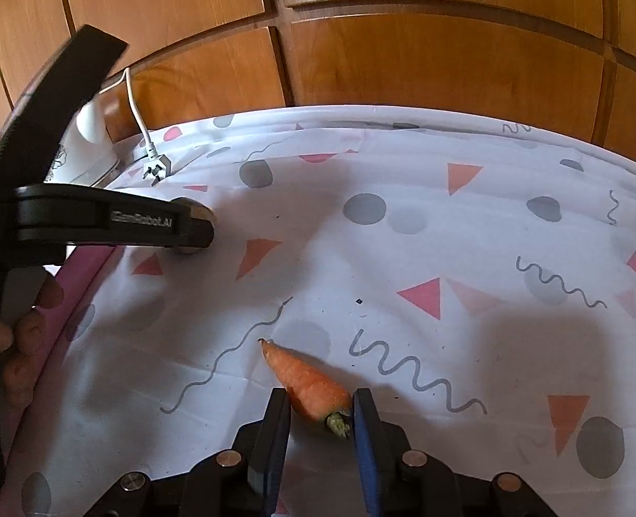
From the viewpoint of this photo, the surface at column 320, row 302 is 163 mm away.
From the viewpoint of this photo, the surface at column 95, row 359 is 147 mm away.
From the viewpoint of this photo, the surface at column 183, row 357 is 145 mm away.
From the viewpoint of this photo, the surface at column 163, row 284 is 189 mm away.
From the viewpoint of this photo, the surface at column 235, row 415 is 119 mm away.
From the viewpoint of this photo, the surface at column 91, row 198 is 89 mm away.
